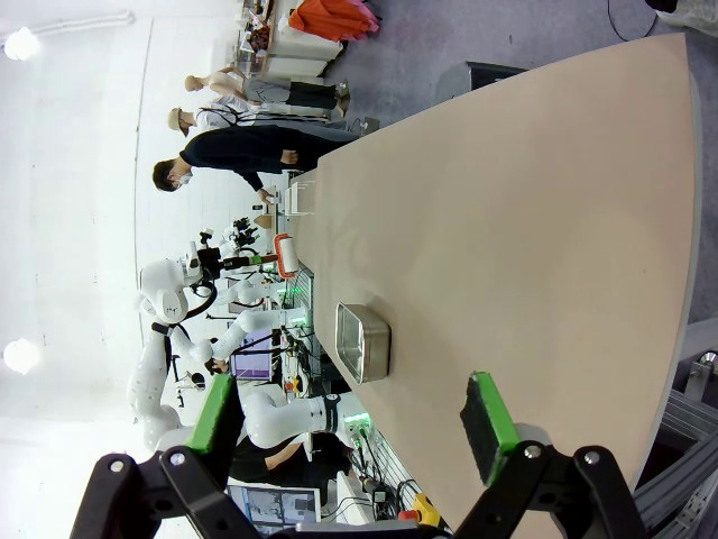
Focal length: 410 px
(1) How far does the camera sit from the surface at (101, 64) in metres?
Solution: roughly 3.82 metres
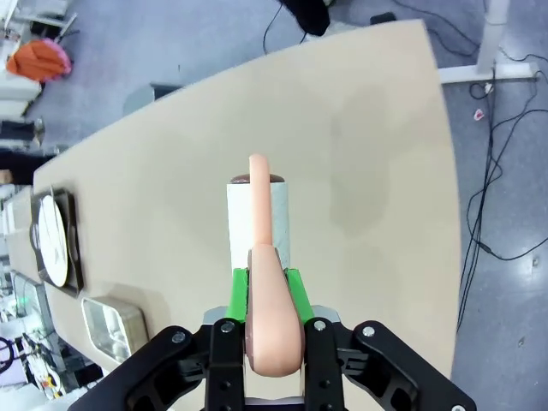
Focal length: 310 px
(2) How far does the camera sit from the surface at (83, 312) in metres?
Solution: roughly 0.57 metres
